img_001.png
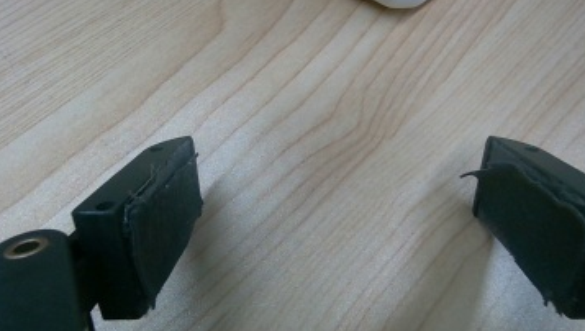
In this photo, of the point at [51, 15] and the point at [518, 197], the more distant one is the point at [51, 15].
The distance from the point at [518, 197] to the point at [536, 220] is 0.7 cm.
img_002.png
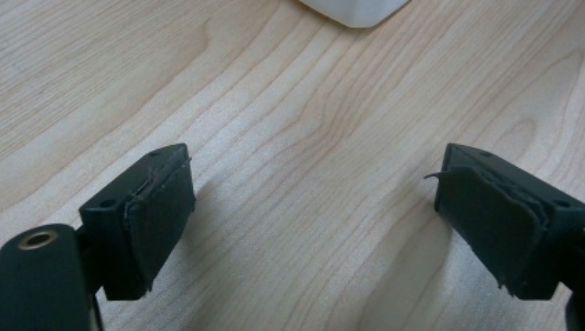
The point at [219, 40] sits 13.6 cm from the camera.
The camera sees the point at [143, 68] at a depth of 13.0 cm.
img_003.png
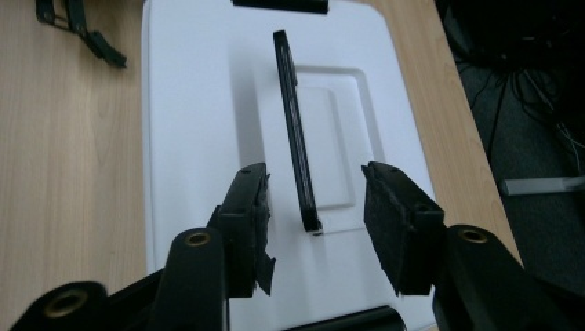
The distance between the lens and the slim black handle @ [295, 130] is 16.1 cm.
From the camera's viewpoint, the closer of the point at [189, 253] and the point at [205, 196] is the point at [189, 253].
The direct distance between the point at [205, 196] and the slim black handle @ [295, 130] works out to 6.1 cm.
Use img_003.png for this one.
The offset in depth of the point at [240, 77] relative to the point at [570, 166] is -125.0 cm.
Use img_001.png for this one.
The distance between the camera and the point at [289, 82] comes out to 12.6 cm.
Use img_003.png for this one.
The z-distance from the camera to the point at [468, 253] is 6.2 cm.
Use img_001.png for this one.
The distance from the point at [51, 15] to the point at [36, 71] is 2.7 cm.
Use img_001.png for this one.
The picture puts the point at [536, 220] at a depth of 6.7 cm.
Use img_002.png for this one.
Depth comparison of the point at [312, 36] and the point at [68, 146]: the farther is the point at [312, 36].
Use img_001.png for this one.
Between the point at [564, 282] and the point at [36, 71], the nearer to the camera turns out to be the point at [564, 282].
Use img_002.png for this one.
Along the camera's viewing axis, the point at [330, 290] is 9.5 cm out.
